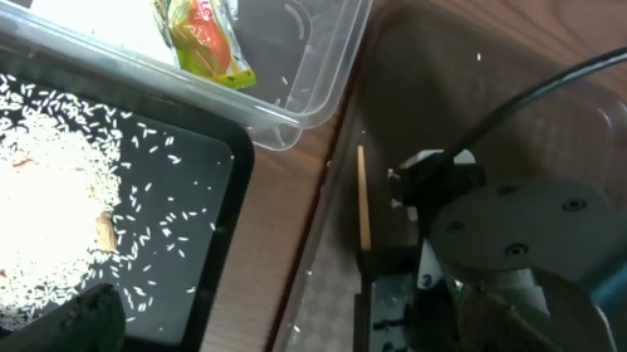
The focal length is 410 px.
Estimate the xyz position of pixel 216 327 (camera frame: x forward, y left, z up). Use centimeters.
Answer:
(31.1, 7.4, -11.5)

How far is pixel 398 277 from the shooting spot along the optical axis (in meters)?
0.230

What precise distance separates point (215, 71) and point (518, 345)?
261 millimetres

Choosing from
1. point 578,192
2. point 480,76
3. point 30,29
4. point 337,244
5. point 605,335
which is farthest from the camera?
point 480,76

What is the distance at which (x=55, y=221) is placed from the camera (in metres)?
0.277

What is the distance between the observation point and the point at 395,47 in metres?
0.361

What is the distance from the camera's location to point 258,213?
0.323 metres

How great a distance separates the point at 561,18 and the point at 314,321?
382 millimetres

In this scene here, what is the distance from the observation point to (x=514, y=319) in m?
0.078

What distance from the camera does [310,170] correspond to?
337 mm

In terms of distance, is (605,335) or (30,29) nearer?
(605,335)

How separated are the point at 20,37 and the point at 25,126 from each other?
0.199ft

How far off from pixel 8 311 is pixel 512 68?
0.462 m

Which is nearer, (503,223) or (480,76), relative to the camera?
(503,223)

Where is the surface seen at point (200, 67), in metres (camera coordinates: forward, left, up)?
(0.287, 0.082, 0.079)

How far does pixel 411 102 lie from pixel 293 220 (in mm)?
148

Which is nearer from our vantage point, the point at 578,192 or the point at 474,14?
the point at 578,192

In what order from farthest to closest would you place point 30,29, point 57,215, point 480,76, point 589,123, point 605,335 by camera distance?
point 589,123 > point 480,76 > point 57,215 > point 30,29 > point 605,335

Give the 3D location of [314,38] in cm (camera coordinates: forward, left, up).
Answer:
(33.6, -0.1, 11.5)

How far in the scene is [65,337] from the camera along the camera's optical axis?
7.1 cm

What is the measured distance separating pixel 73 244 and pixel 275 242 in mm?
147

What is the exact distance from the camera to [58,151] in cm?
27.8

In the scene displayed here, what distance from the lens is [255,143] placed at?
320 mm
